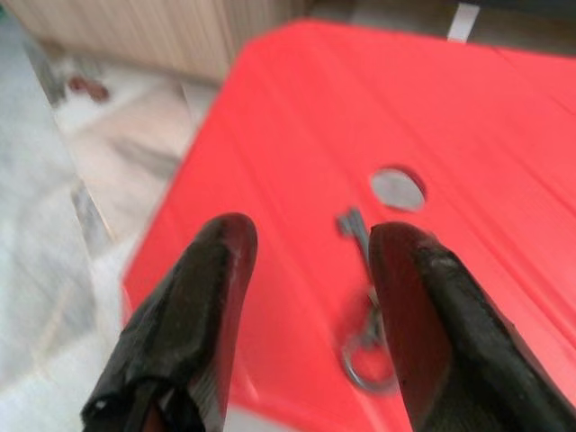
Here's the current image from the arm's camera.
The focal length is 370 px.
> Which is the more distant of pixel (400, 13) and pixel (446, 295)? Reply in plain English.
Farther: pixel (400, 13)
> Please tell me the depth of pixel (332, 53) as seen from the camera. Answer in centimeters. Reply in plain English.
Maybe 24.0 cm.
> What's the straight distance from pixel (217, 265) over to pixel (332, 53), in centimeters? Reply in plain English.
Straight line: 21.0 cm.
